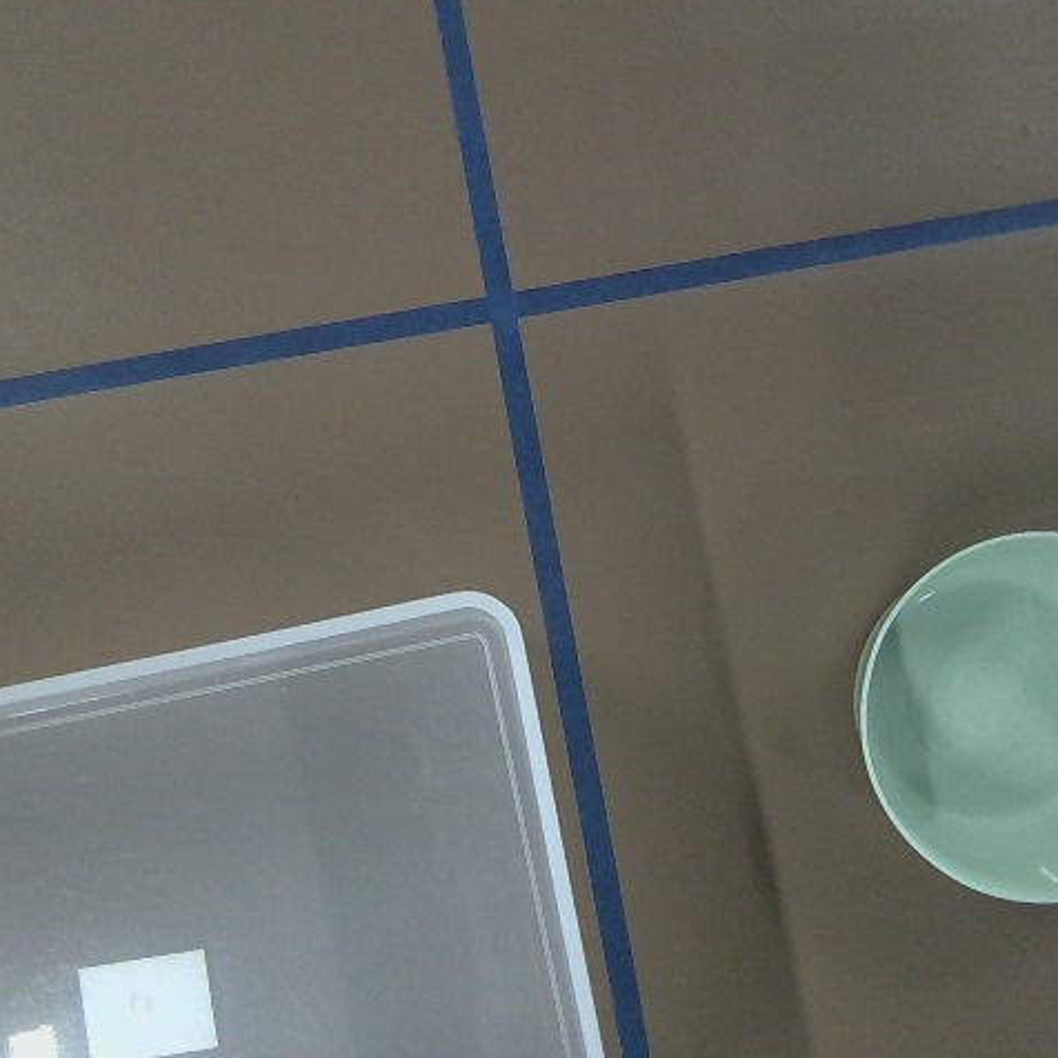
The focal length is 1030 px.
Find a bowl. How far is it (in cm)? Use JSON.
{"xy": [1039, 719], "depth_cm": 37.1}
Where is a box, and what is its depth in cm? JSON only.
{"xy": [501, 634], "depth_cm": 28.5}
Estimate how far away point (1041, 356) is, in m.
0.380
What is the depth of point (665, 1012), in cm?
36.5
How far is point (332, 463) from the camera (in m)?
0.371
